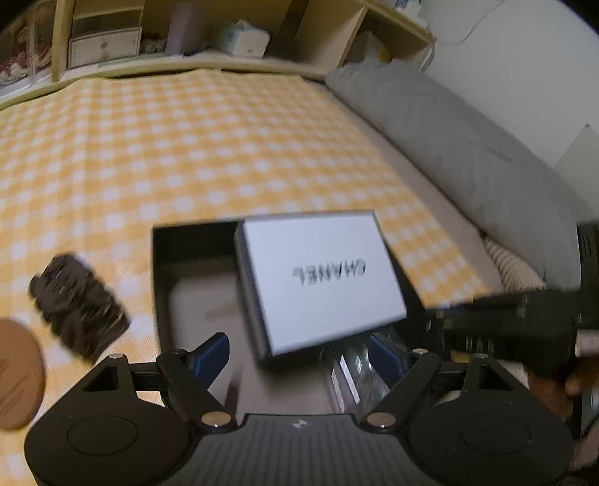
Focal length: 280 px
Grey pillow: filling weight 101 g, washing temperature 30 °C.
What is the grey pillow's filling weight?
101 g
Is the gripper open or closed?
The gripper is open.
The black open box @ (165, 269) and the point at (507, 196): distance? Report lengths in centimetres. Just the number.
56.5
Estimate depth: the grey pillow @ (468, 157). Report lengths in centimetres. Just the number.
44.5
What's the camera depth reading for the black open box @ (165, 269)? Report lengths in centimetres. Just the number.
21.8
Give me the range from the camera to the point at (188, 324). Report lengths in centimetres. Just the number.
20.2
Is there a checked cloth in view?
Yes, a yellow-and-white checked cloth covers the surface.
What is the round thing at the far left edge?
It is a flat, brown, rounded object.
